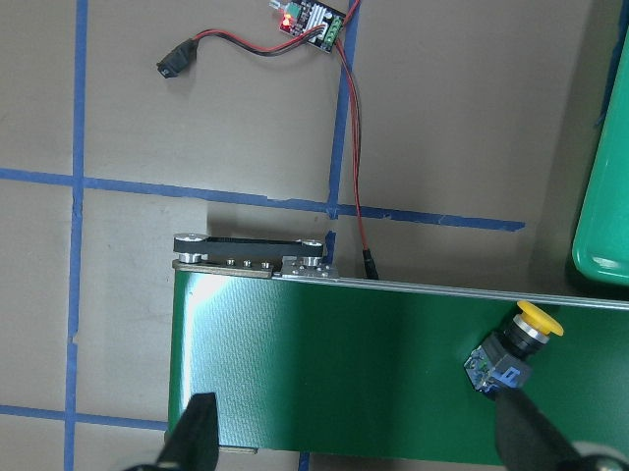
Q1. Is it the surface at <470, 413> or the surface at <121, 274> that's farther from the camera?
A1. the surface at <121, 274>

Q2. How far does the surface at <65, 445> lie from the point of view of this shot?
A2. around 463 mm

Q3. Tell me the distance from the camera to the surface at <93, 49>.
A3. around 407 mm

Q4. Estimate the distance between the camera and the surface at <547, 437>.
A4. around 114 mm

